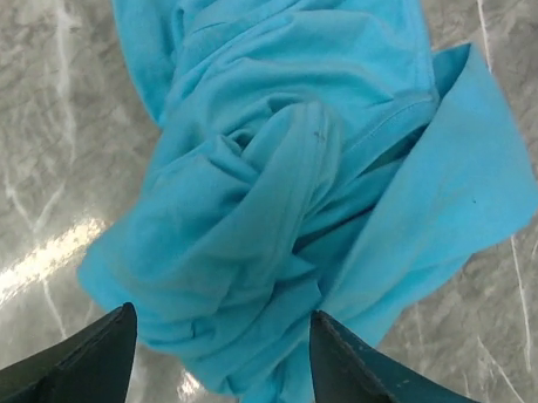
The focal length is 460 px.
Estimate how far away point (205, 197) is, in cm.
19.6
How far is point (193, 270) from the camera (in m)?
0.20
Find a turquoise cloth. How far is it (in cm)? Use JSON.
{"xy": [336, 163], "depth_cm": 20.7}
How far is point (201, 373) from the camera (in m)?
0.23
